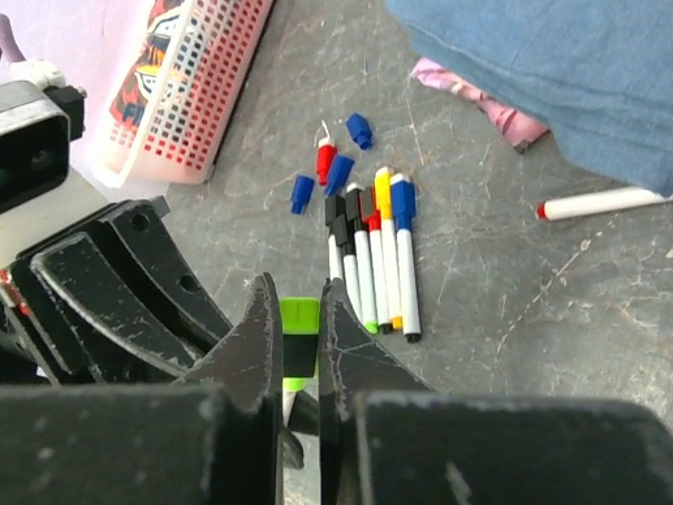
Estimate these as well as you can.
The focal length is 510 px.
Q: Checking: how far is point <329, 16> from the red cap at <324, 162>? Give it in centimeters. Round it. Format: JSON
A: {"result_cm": 18}
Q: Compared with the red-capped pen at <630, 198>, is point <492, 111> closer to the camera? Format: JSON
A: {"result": false}
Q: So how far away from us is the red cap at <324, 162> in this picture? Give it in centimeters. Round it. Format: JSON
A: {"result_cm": 41}
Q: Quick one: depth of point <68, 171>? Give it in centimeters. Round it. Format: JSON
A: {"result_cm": 20}
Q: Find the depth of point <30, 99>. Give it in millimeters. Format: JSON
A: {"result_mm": 174}
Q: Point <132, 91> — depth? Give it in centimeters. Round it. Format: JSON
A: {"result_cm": 64}
